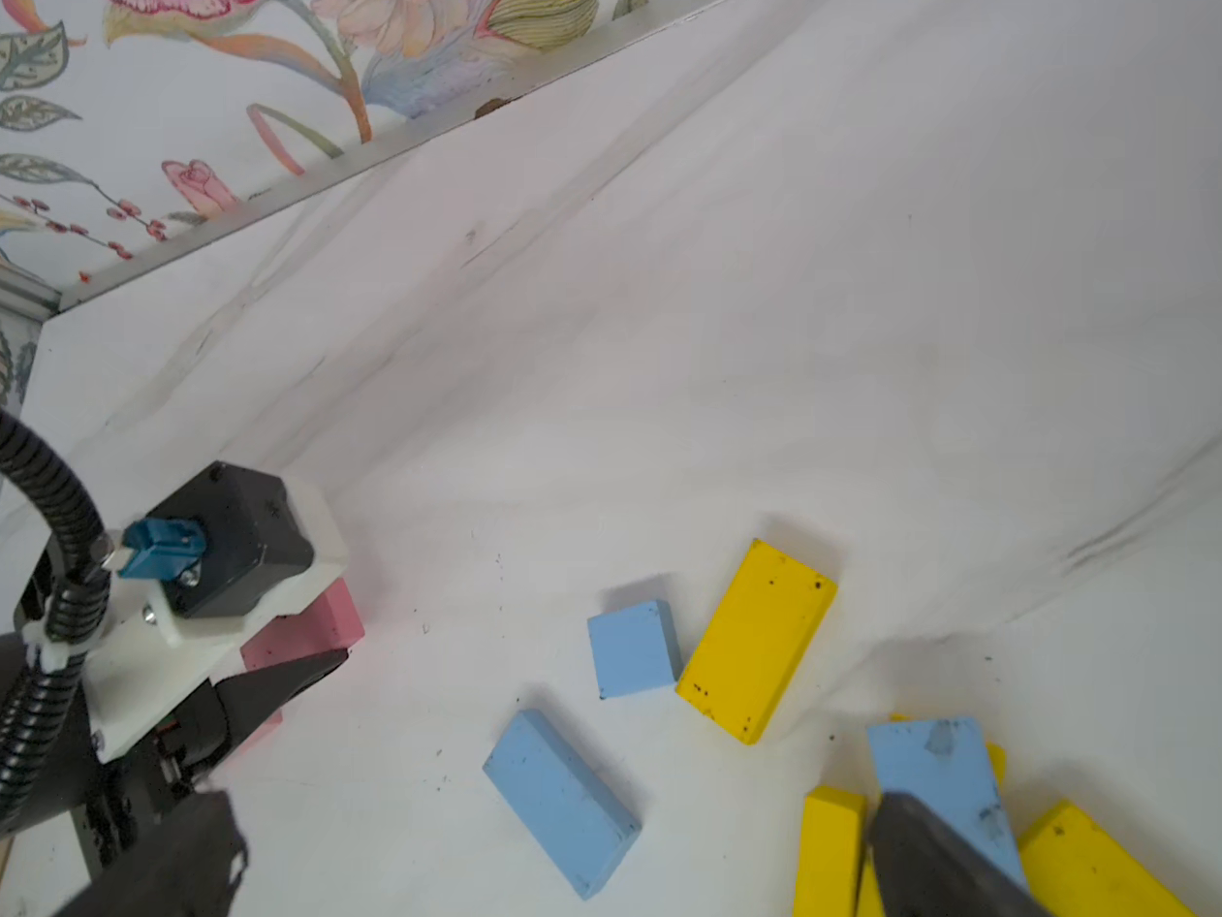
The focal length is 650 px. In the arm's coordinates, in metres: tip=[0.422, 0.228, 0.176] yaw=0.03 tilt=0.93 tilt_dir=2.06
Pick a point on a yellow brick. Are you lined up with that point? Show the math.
Yellow brick: at (776, 602)
Where the gripper would land if lowered straight down: (781, 770)
Gap right in the picture ≈ 0.007 m
Gap up in the picture ≈ 0.052 m
Picture right, in the arm's axes = (cos(yaw), sin(yaw)) = (cos(0.03), sin(0.03)) = (1.000, 0.030)
Picture up, in the arm's axes = (-sin(yaw), cos(yaw)) = (-0.030, 1.000)
Move = gap right · picture right + gap up · picture up = 0.007 · (1.000, 0.030) + 0.052 · (-0.030, 1.000) = (0.005, 0.052) m
Target = tip + move = (0.422, 0.228) + (0.005, 0.052) = (0.427, 0.280) m
Distance to move = √(0.005² + 0.052²) = 0.052 m
Lined up (within 0.02 m)? 0.052 ≥ 0.02, so no
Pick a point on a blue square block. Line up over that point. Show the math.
Blue square block: at (635, 639)
Where the gripper would land if lowered straight down: (781, 770)
Gap right in the picture ≈ -0.047 m
Gap up in the picture ≈ 0.042 m
Picture right, in the arm's axes = (cos(yaw), sin(yaw)) = (cos(0.03), sin(0.03)) = (1.000, 0.030)
Picture up, in the arm's axes = (-sin(yaw), cos(yaw)) = (-0.030, 1.000)
Move = gap right · picture right + gap up · picture up = -0.047 · (1.000, 0.030) + 0.042 · (-0.030, 1.000) = (-0.048, 0.041) m
Target = tip + move = (0.422, 0.228) + (-0.048, 0.041) = (0.374, 0.269) m
Distance to move = √((-0.048)² + 0.041²) = 0.063 m
Lined up before moving (within 0.02 m)? 0.063 ≥ 0.02, so no
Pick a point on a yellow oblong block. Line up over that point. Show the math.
Yellow oblong block: at (1086, 876)
Where the gripper would land if lowered straight down: (781, 770)
Gap right in the picture ≈ 0.078 m
Gap up in the picture ≈ -0.020 m
Picture right, in the arm's axes = (cos(yaw), sin(yaw)) = (cos(0.03), sin(0.03)) = (1.000, 0.030)
Picture up, in the arm's axes = (-sin(yaw), cos(yaw)) = (-0.030, 1.000)
Move = gap right · picture right + gap up · picture up = 0.078 · (1.000, 0.030) + (-0.020) · (-0.030, 1.000) = (0.079, -0.018) m
Target = tip + move = (0.422, 0.228) + (0.079, -0.018) = (0.501, 0.210) m
Distance to move = √(0.079² + (-0.018)²) = 0.081 m
Lined up before moving (within 0.02 m)? 0.081 ≥ 0.02, so no
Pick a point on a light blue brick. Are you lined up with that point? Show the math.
Light blue brick: at (931, 764)
Where the gripper would land if lowered straight down: (781, 770)
Gap right in the picture ≈ 0.047 m
Gap up in the picture ≈ 0.005 m
Picture right, in the arm's axes = (cos(yaw), sin(yaw)) = (cos(0.03), sin(0.03)) = (1.000, 0.030)
Picture up, in the arm's axes = (-sin(yaw), cos(yaw)) = (-0.030, 1.000)
Move = gap right · picture right + gap up · picture up = 0.047 · (1.000, 0.030) + 0.005 · (-0.030, 1.000) = (0.047, 0.006) m
Target = tip + move = (0.422, 0.228) + (0.047, 0.006) = (0.469, 0.234) m
Distance to move = √(0.047² + 0.006²) = 0.047 m
Lined up (within 0.02 m)? 0.047 ≥ 0.02, so no
